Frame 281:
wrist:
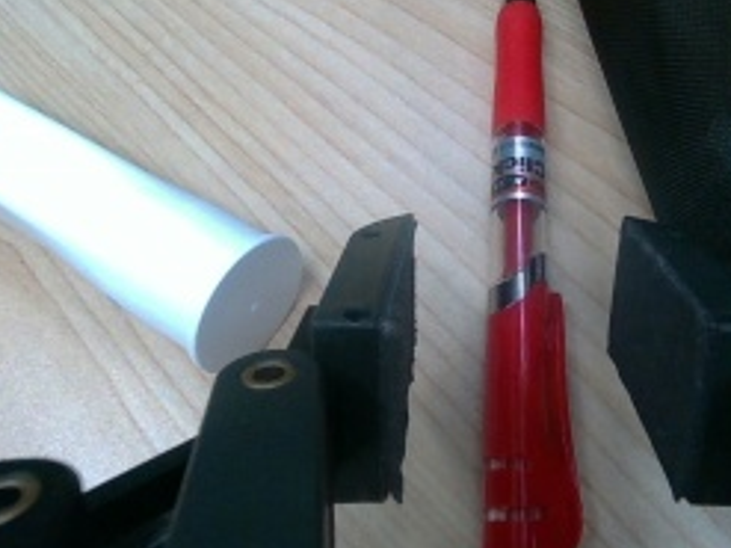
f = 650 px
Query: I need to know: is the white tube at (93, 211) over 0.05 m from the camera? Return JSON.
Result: {"answer": true}
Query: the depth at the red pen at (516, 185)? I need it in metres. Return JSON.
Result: {"answer_m": 0.119}
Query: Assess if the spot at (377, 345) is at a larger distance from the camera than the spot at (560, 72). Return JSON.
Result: {"answer": false}
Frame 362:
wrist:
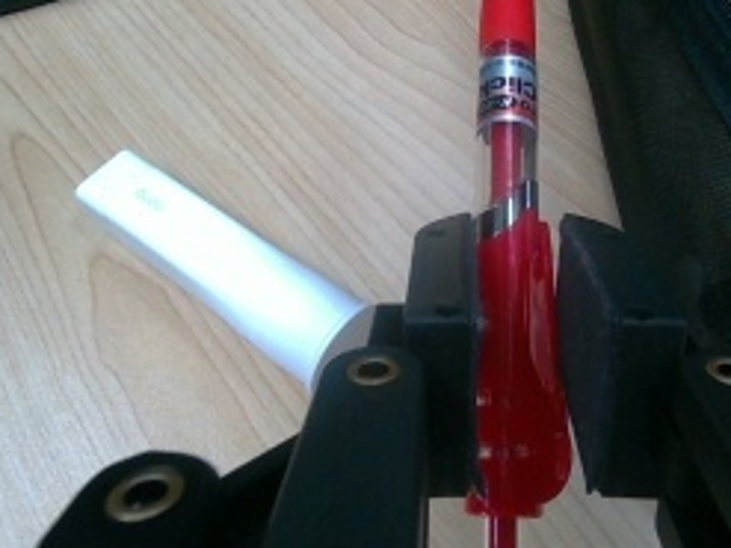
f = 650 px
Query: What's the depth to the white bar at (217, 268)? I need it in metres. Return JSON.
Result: {"answer_m": 0.167}
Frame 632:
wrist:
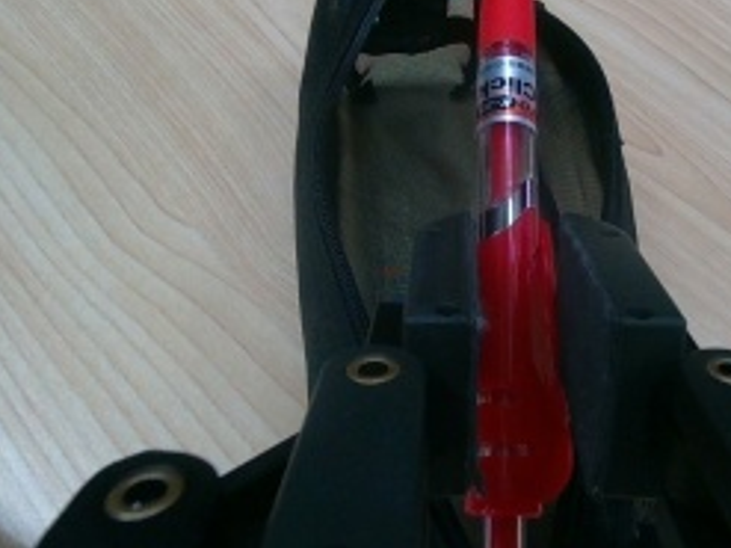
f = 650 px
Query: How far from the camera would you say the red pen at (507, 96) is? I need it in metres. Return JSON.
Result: {"answer_m": 0.137}
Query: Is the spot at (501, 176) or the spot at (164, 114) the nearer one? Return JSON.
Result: {"answer": "spot at (501, 176)"}
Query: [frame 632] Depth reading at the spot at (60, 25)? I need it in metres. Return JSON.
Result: {"answer_m": 0.283}
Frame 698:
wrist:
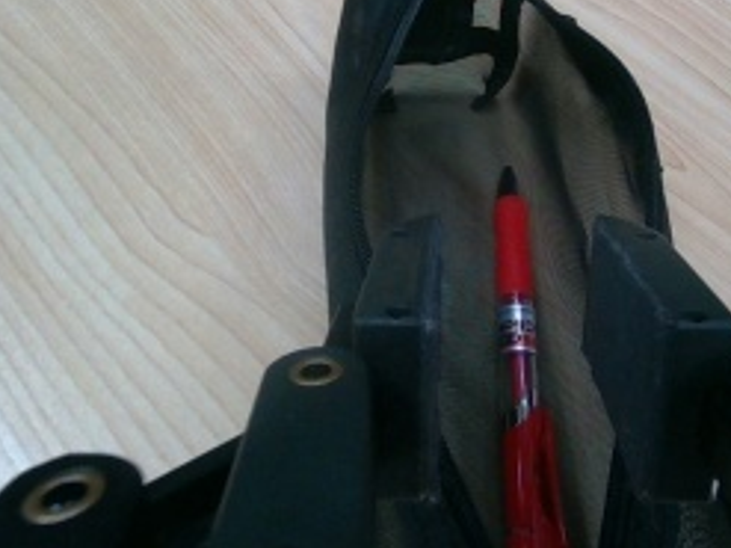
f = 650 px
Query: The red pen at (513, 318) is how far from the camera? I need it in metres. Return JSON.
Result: {"answer_m": 0.197}
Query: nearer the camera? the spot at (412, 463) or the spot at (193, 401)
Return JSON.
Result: {"answer": "spot at (412, 463)"}
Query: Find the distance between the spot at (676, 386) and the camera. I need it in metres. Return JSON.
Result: {"answer_m": 0.074}
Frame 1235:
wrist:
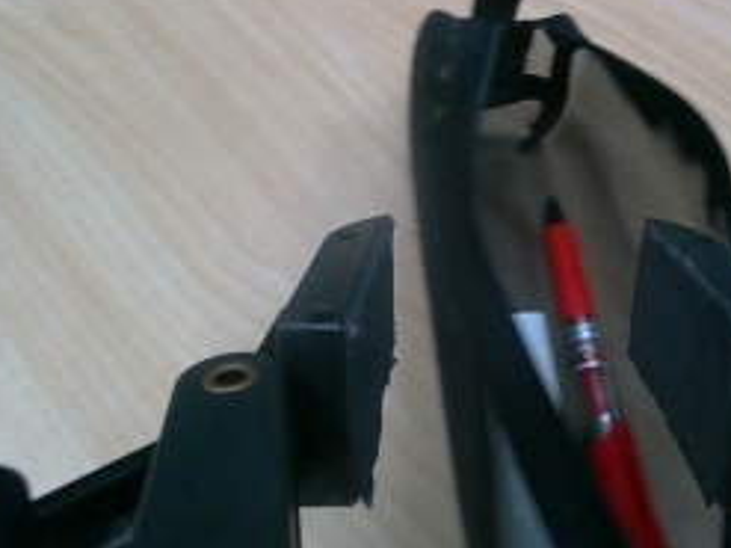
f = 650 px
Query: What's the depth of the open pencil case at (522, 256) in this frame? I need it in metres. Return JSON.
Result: {"answer_m": 0.231}
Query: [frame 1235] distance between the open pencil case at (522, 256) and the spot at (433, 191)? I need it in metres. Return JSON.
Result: {"answer_m": 0.083}
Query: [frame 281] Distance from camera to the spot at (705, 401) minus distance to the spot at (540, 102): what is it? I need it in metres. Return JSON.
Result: {"answer_m": -0.068}
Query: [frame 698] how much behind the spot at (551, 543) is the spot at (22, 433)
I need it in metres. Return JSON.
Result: {"answer_m": 0.029}
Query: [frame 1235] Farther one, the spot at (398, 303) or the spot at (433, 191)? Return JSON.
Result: {"answer": "spot at (398, 303)"}
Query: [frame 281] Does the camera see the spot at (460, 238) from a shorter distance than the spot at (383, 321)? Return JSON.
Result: {"answer": false}
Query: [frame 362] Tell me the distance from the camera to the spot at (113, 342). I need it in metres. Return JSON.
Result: {"answer_m": 0.183}
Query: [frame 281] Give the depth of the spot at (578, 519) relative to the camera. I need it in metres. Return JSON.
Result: {"answer_m": 0.085}
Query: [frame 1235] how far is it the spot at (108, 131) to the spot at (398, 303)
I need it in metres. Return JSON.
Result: {"answer_m": 0.138}
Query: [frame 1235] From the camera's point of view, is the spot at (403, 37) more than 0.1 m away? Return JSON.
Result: {"answer": true}
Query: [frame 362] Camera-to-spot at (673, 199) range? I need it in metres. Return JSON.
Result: {"answer_m": 0.134}
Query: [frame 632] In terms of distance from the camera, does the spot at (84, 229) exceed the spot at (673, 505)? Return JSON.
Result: {"answer": true}
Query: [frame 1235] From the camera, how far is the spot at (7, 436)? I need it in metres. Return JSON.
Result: {"answer_m": 0.198}
